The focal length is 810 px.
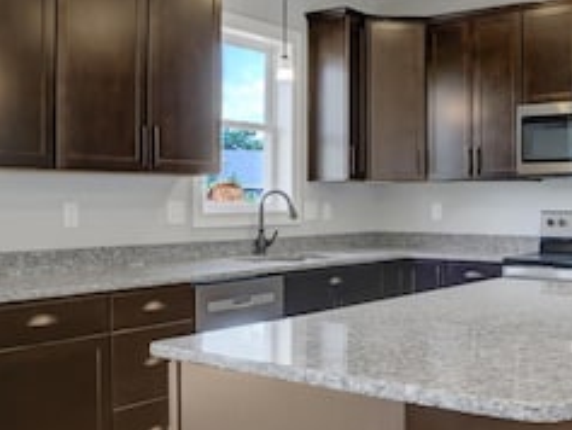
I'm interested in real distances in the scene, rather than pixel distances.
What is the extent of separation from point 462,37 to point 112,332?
2.93 metres

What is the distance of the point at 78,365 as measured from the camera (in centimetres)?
310

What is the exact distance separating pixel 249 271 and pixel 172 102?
871 mm

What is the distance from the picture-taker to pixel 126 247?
4.06 meters

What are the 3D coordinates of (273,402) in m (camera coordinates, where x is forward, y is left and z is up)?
(1.67, 0.02, -0.38)

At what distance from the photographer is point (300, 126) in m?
5.11

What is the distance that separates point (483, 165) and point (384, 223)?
3.54 ft

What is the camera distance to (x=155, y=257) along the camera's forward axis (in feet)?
13.7

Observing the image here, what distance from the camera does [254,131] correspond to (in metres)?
4.91

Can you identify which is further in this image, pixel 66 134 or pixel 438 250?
pixel 438 250

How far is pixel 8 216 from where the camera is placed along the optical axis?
3.57m

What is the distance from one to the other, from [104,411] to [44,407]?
0.28 metres

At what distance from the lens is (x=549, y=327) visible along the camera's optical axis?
197 centimetres

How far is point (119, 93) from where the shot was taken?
11.8 feet

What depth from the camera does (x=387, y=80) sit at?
16.7 ft

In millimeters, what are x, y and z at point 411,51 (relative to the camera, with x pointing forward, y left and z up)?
(5092, -808, 1041)

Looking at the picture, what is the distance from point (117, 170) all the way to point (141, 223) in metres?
0.58

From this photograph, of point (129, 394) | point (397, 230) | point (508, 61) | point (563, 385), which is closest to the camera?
point (563, 385)

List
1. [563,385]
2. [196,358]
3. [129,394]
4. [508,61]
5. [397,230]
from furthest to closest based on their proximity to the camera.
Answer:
1. [397,230]
2. [508,61]
3. [129,394]
4. [196,358]
5. [563,385]

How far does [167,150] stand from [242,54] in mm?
1229

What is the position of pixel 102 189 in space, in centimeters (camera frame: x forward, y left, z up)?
(395, 87, 12)

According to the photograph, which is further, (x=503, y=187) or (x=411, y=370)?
(x=503, y=187)

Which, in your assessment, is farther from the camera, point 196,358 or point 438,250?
point 438,250
